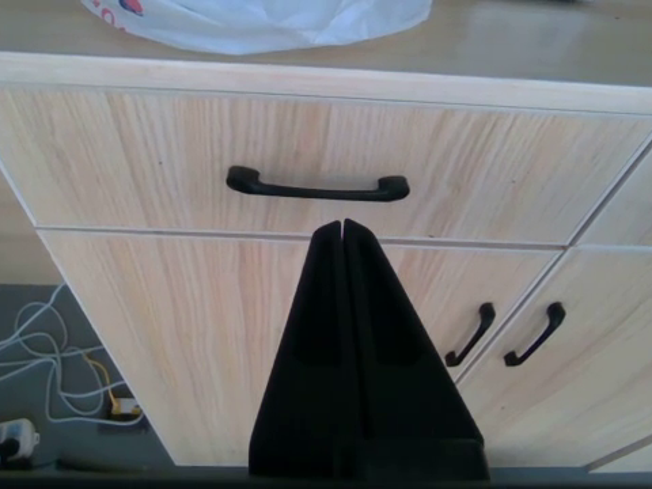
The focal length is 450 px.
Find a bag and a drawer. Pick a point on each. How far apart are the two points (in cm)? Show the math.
Bag: pixel (257, 21), depth ≈ 23.2 cm
Drawer: pixel (121, 162), depth ≈ 26.9 cm
Difference across the image ≈ 10.8 cm
Depth difference = 26.9 - 23.2 = 3.7 cm
Straight-line distance = sqrt(difference across the image^2 + depth difference^2) = sqrt(10.8^2 + 3.7^2) = 11.4 cm
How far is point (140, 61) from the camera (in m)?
0.23
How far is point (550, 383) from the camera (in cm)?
57.3
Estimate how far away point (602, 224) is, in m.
0.33
